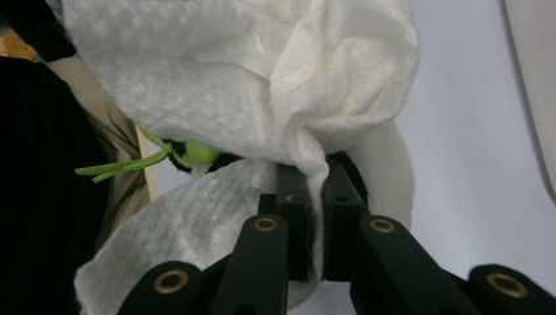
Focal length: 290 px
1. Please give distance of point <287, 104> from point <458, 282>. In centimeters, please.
approx. 6.7 centimeters
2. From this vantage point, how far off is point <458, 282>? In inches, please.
approx. 2.3 inches
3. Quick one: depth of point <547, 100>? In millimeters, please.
approx. 230 millimeters
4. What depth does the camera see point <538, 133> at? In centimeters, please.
approx. 23.9 centimeters
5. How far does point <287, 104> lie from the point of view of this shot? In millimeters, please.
approx. 96 millimeters
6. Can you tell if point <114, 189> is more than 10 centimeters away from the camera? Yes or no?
yes
